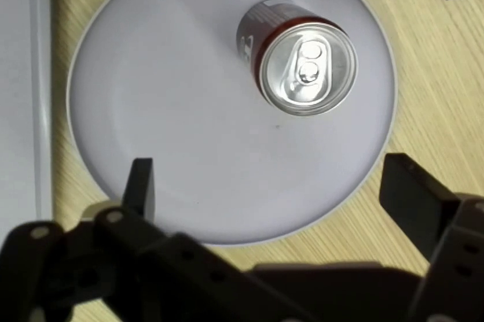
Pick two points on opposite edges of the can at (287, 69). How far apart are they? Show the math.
Physical span ~ 5.3 cm
Opposite edges: (271, 103), (315, 14)
Span in the image = sqrt((315 - 271)**2 + (103 - 14)**2) = 99 px
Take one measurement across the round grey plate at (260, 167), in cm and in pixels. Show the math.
Physical span ~ 26.5 cm
Opposite edges: (99, 10), (368, 173)
Span in the image = sqrt((368 - 99)**2 + (173 - 10)**2) = 315 px
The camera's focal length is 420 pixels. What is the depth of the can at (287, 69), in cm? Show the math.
Distance from the camera = focal length * physical span / span in the image = 420 * 5.3 / 99 = 22.5 cm
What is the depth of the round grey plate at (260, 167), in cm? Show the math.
Distance from the camera = focal length * physical span / span in the image = 420 * 26.5 / 315 = 35.3 cm
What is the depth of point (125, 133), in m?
0.365
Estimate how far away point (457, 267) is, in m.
0.084
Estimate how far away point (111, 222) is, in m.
0.109
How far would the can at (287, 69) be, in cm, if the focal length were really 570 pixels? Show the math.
Distance from the camera = focal length * physical span / span in the image = 570 * 5.3 / 99 = 30.5 cm
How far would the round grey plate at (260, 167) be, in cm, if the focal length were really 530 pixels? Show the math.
Distance from the camera = focal length * physical span / span in the image = 530 * 26.5 / 315 = 44.6 cm
